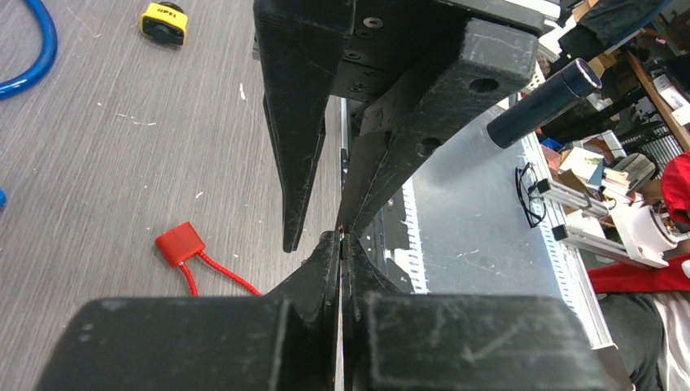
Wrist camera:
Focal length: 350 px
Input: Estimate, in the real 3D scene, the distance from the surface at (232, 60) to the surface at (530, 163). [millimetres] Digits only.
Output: 624
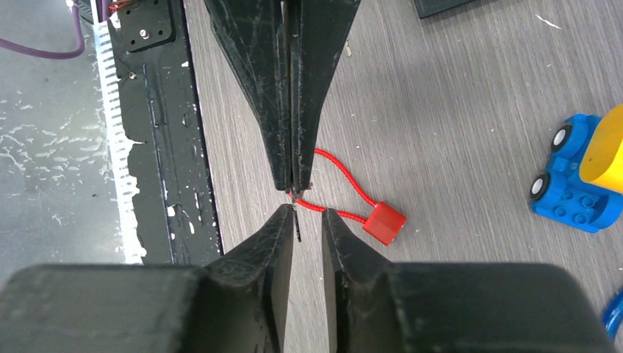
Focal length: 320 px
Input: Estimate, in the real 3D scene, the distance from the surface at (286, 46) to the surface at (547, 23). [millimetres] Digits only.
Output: 331
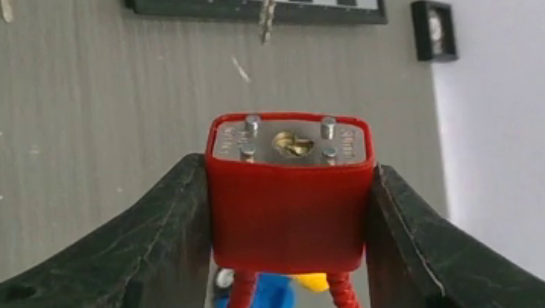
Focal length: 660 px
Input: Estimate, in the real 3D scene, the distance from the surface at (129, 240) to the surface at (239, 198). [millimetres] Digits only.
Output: 37
